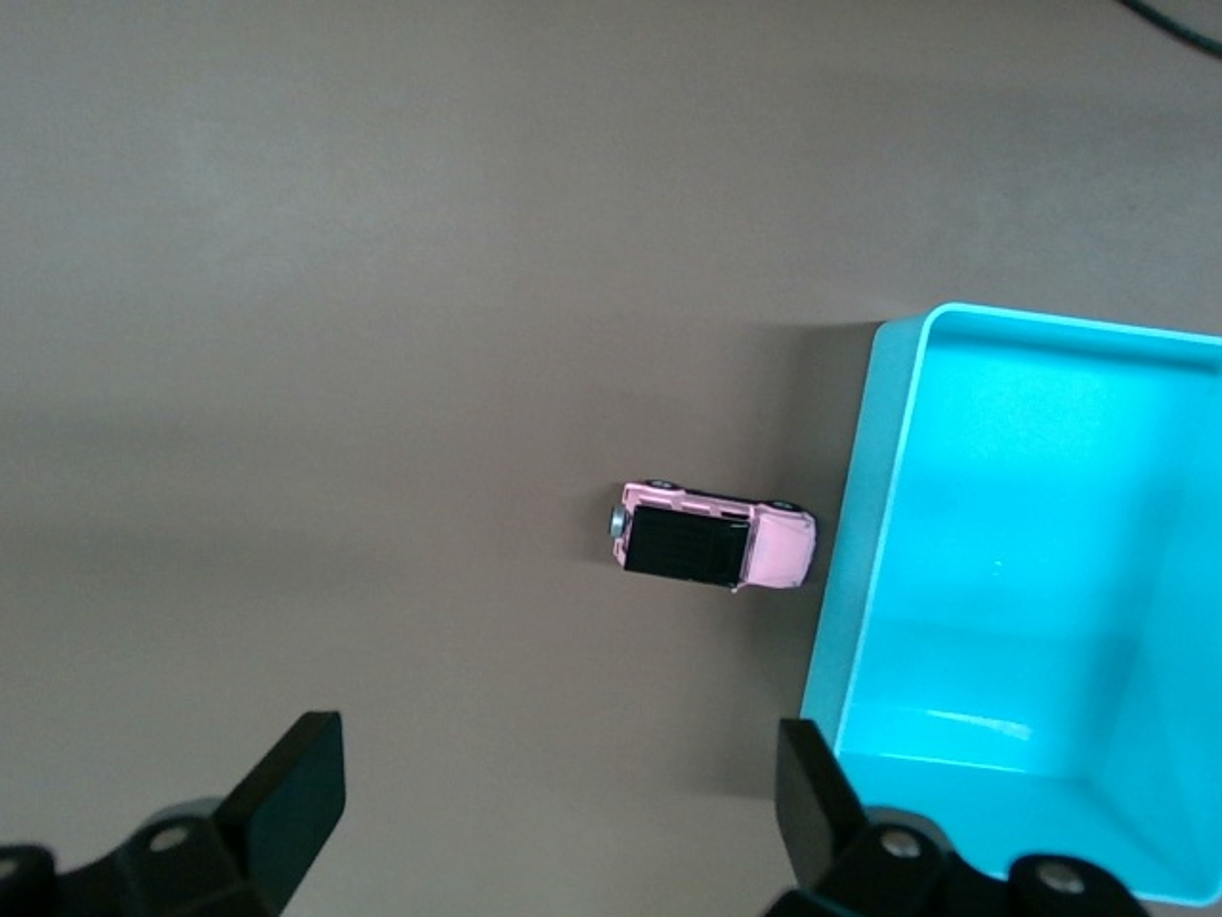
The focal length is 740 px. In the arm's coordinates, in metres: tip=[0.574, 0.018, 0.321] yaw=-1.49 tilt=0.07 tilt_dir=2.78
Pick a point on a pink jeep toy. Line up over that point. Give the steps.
Pink jeep toy: pixel (676, 533)
Where the gripper would land: (608, 464)
Gap right in the picture ≈ 0.041 m
Gap up in the picture ≈ -0.035 m
Picture right, in the arm's axes = (cos(yaw), sin(yaw)) = (cos(-1.49), sin(-1.49)) = (0.081, -0.997)
Picture up, in the arm's axes = (-sin(yaw), cos(yaw)) = (0.997, 0.081)
Move = gap right * picture right + gap up * picture up = 0.041 * (0.081, -0.997) + (-0.035) * (0.997, 0.081) = (-0.032, -0.044) m
New position = tip + move = (0.574, 0.018) + (-0.032, -0.044) = (0.542, -0.026) m
Length of the move = sqrt((-0.032)^2 + (-0.044)^2) = 0.054 m
Already lined up (within 0.02 m)? 0.054 >= 0.02, so no
